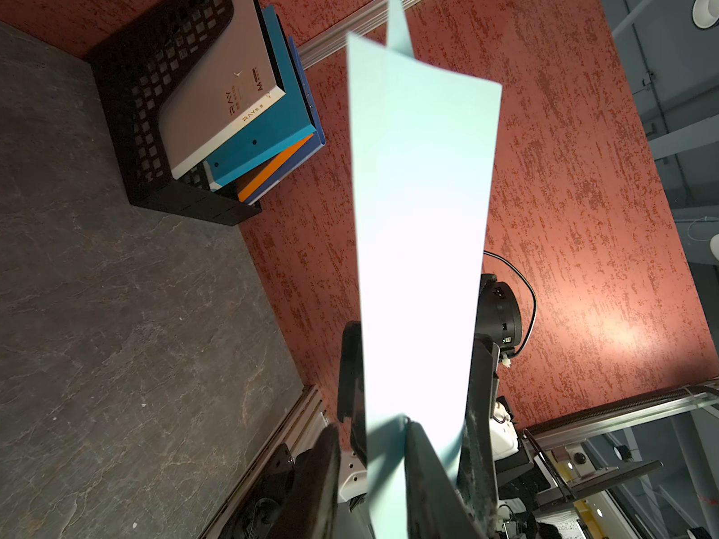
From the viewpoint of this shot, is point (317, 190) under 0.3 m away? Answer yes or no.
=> no
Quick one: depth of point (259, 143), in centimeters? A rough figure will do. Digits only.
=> 55
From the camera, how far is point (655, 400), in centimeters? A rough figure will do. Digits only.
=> 67
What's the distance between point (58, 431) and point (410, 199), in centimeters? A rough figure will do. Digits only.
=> 46
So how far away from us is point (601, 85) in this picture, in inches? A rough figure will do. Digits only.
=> 25
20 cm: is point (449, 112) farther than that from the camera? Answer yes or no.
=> no
